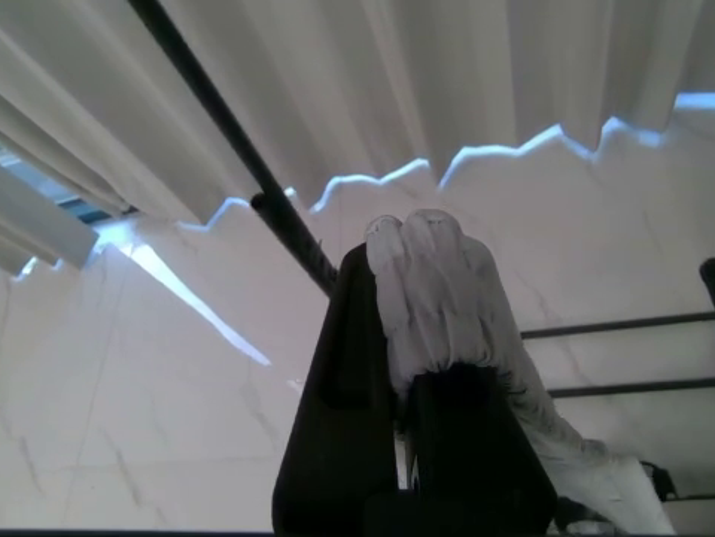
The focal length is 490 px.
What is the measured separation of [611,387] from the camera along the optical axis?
1070 millimetres

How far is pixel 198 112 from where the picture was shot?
4.208 ft

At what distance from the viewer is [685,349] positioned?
3.483ft

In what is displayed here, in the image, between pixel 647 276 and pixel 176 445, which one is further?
pixel 176 445

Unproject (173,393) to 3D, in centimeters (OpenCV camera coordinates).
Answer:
(-54.0, 36.7, 140.3)

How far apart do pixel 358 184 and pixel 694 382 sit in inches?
40.25

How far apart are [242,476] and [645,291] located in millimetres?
1086

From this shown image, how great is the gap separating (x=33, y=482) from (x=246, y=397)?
71.8cm

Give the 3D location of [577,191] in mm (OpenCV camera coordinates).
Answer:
(594, -207, 1322)

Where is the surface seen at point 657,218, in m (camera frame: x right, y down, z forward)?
(0.748, -0.125, 1.222)

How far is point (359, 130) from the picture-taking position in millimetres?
1371

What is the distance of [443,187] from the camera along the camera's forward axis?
4.796 ft

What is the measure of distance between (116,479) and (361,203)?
1069 millimetres

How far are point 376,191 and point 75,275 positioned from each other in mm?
1157

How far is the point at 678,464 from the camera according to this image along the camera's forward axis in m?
0.972

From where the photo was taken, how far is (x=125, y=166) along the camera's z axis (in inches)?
58.37

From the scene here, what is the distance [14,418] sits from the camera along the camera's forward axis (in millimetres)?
1529

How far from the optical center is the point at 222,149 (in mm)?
1410

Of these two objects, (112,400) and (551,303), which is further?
(112,400)

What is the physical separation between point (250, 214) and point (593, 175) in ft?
3.432

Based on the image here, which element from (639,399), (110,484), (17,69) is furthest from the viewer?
(110,484)

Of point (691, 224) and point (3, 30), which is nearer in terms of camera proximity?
point (3, 30)

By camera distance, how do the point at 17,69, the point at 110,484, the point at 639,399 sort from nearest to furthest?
1. the point at 639,399
2. the point at 17,69
3. the point at 110,484
